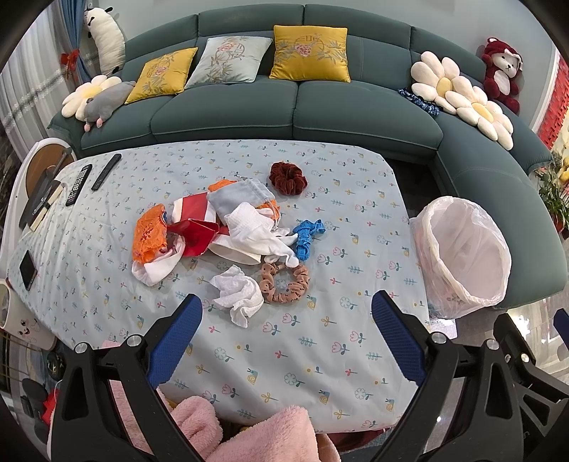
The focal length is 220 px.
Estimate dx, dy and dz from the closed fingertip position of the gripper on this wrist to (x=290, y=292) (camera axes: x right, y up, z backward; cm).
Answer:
(0.8, -5.0, -16.8)

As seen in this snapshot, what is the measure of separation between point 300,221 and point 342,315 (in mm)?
174

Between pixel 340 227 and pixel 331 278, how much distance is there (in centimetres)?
9.6

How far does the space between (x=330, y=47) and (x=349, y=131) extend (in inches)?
22.70

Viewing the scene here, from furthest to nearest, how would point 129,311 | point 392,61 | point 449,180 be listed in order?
point 392,61
point 449,180
point 129,311

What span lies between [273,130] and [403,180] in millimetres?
772

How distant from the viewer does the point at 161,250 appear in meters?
0.306

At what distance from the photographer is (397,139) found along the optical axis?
796 mm

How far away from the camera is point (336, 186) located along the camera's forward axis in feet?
1.416

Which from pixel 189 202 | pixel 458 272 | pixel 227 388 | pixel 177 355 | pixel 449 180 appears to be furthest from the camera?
pixel 449 180

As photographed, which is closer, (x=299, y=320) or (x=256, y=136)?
(x=299, y=320)

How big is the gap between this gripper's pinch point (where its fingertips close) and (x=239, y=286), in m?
0.166

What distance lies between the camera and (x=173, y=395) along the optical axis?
0.210 m

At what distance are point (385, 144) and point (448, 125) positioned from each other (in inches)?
15.83

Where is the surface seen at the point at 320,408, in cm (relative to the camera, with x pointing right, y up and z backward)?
(4.6, -22.9, -21.2)

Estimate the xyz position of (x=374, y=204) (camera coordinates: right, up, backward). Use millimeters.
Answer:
(176, 54, -406)

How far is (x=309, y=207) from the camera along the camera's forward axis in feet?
1.313

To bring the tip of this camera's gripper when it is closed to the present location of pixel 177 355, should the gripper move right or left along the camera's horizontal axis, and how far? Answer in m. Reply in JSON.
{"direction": "left", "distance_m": 0.050}

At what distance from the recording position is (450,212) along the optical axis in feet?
1.318

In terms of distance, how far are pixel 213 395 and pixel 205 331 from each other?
95mm

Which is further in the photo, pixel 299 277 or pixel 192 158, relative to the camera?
pixel 192 158

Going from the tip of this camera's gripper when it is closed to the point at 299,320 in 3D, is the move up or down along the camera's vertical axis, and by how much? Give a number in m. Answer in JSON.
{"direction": "down", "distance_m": 0.089}

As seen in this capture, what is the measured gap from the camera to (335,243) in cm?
35.6

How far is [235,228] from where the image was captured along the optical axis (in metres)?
0.307

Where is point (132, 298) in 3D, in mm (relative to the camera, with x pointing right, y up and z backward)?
(-255, -113, -290)

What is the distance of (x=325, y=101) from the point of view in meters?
0.809

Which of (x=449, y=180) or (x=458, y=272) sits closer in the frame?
(x=458, y=272)
